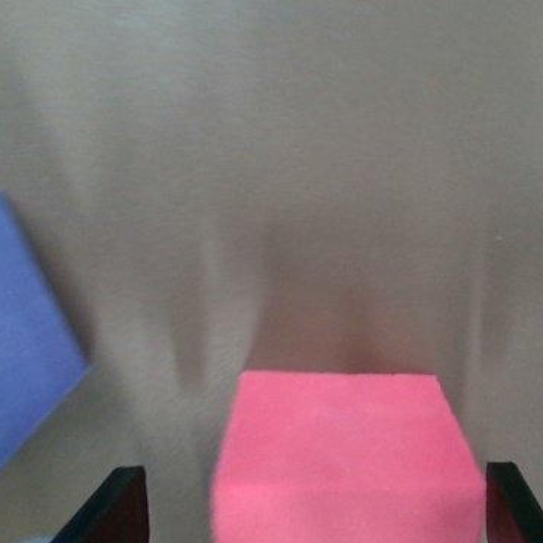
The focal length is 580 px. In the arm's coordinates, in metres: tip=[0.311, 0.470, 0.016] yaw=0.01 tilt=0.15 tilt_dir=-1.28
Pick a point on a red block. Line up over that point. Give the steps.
Red block: at (344, 500)
Spot straight below the gripper: (316, 473)
Offset right in the image ≈ 0.007 m
Offset up in the image ≈ 0.018 m (measured parallel to the ground, though from here the point appears below the landing spot)
Image right, in the arm's axes = (cos(yaw), sin(yaw)) = (cos(0.01), sin(0.01)) = (1.000, 0.010)
Image up, in the arm's axes = (-sin(yaw), cos(yaw)) = (-0.010, 1.000)
Move = offset right × image right + offset up × image up = 0.007 × (1.000, 0.010) + 0.018 × (-0.010, 1.000) = (0.007, 0.018) m
New position = tip + move = (0.311, 0.470) + (0.007, 0.018) = (0.318, 0.488) m
Length of the move = √(0.007² + 0.018²) = 0.019 m
Already lined up (within 0.02 m)? 0.019 < 0.02, so yes
